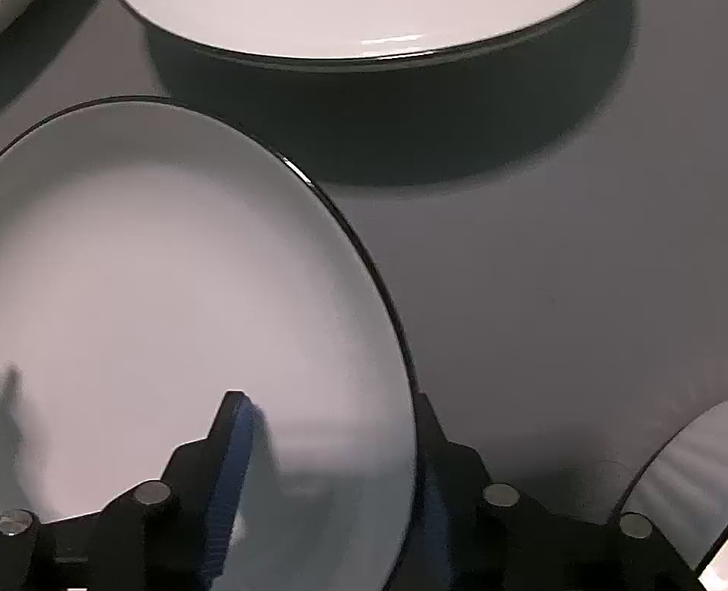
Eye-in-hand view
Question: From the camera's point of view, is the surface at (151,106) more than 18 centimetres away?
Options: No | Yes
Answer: No

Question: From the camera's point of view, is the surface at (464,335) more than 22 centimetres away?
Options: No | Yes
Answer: No

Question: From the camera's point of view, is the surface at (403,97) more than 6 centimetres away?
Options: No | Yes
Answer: Yes

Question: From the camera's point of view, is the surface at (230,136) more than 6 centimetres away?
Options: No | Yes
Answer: Yes

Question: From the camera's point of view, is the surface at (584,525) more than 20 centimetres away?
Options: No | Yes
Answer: No

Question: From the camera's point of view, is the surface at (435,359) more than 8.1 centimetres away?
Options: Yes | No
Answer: Yes

